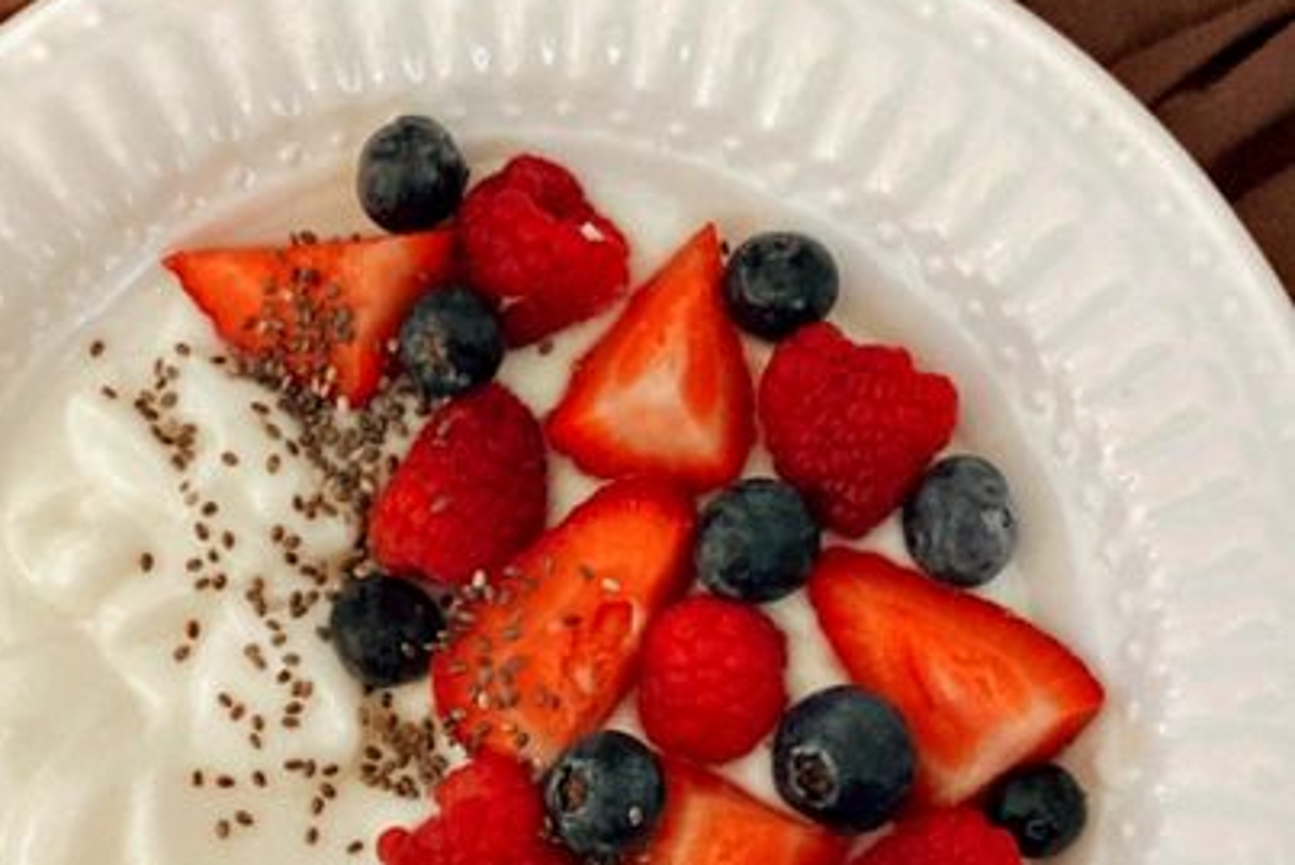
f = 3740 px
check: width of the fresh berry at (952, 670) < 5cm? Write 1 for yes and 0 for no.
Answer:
1
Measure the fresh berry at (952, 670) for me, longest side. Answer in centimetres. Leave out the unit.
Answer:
3.6
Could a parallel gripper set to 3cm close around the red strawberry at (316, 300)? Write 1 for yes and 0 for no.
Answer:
1
